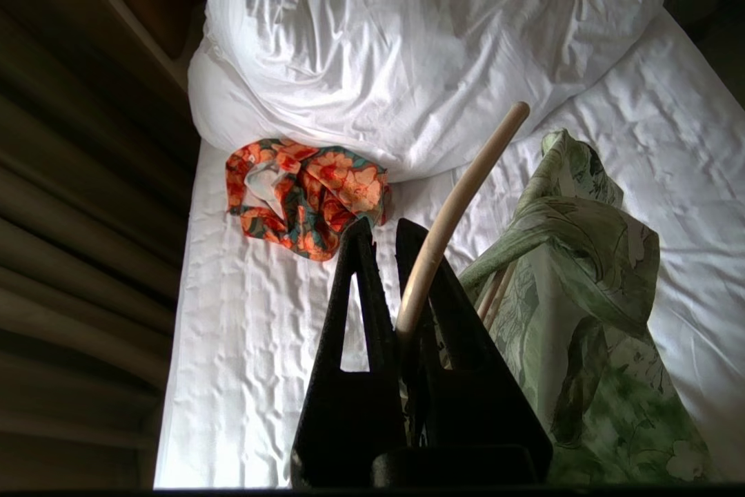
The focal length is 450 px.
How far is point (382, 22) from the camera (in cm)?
76.2
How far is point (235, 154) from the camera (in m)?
1.069
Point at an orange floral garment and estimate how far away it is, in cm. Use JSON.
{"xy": [331, 190], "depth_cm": 88.0}
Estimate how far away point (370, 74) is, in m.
0.805
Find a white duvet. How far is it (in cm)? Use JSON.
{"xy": [699, 170], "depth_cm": 69.5}
